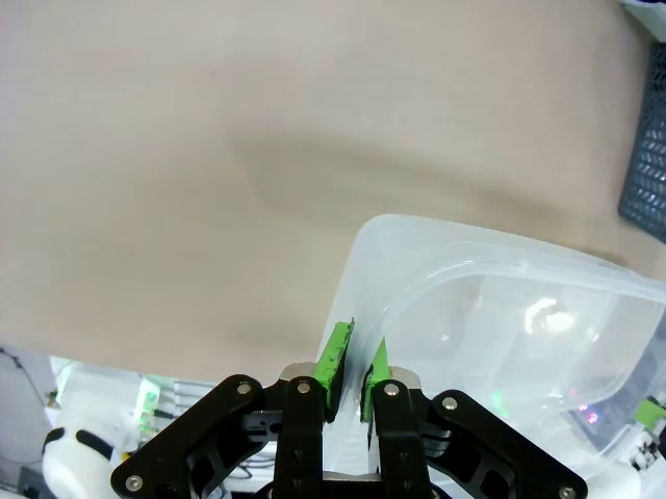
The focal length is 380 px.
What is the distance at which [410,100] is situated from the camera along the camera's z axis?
0.33m

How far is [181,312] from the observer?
380mm

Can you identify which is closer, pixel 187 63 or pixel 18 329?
pixel 187 63

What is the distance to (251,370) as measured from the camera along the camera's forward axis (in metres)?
0.43

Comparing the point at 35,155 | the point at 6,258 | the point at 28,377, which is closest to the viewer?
the point at 35,155

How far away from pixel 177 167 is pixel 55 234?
15.7 cm

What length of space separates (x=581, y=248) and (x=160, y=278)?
0.53m

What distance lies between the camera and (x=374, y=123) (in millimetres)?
336

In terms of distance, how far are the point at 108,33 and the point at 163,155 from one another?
5.19 inches

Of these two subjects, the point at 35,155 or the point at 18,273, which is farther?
the point at 18,273

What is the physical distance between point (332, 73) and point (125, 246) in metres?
0.26

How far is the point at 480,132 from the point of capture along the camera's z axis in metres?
0.36

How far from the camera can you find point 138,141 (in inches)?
11.91

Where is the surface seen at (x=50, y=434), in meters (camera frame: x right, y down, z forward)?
(-0.389, 0.247, 0.372)

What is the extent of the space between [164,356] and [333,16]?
0.40m

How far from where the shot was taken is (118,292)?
0.36m

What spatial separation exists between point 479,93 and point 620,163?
26.1 cm

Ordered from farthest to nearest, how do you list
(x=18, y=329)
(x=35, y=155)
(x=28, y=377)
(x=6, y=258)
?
(x=28, y=377) → (x=18, y=329) → (x=6, y=258) → (x=35, y=155)

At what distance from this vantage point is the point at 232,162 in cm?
32.8

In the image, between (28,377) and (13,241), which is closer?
(13,241)

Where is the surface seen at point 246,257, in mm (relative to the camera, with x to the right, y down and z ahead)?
(-86, 2, 368)

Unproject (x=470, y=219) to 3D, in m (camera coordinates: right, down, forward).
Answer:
(0.151, -0.039, 0.394)

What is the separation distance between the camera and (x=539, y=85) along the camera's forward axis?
0.34 metres
